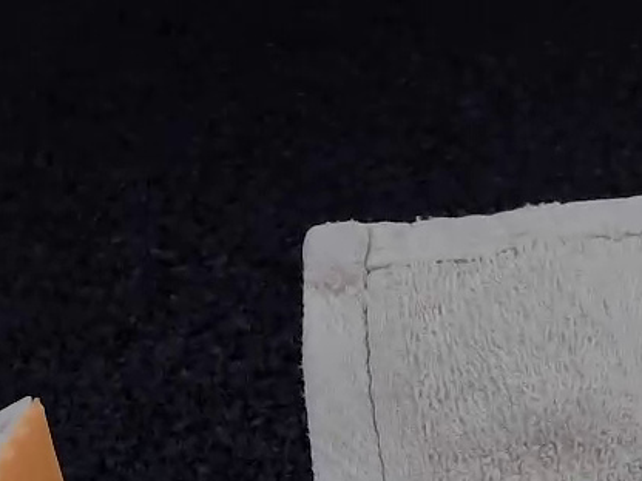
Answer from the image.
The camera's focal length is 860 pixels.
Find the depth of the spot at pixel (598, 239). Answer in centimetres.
~17.6 cm
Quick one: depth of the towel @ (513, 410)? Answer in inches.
~6.2 in
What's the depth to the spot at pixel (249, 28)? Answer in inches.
~8.3 in
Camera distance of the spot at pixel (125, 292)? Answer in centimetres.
~17.5 cm
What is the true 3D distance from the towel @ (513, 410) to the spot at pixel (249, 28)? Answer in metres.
~0.117 m
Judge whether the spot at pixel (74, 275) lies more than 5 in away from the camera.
Yes
